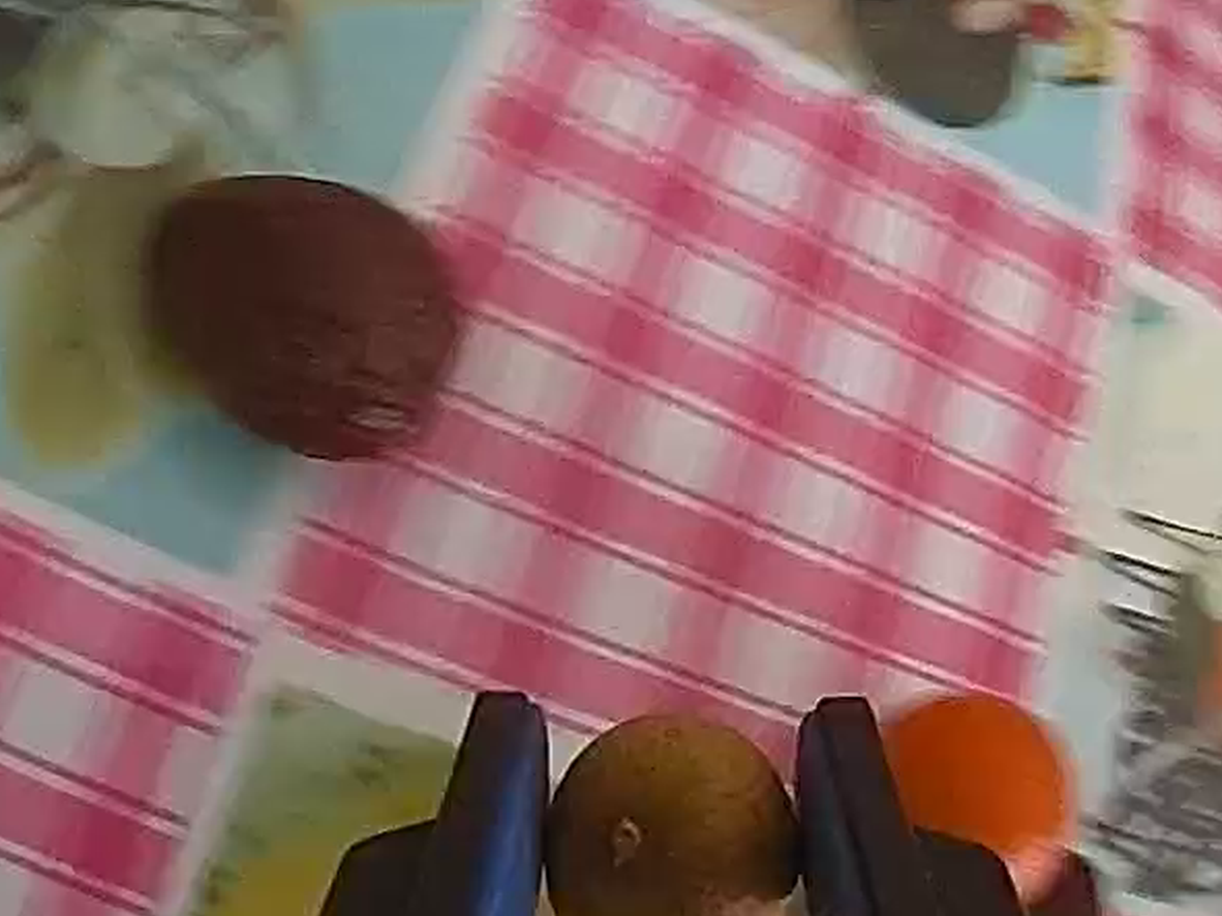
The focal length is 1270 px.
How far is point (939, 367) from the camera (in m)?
0.219
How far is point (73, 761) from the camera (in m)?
0.147
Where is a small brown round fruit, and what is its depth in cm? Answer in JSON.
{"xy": [675, 819], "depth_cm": 10.7}
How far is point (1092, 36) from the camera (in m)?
0.262
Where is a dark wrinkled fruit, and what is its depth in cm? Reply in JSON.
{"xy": [307, 307], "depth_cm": 15.1}
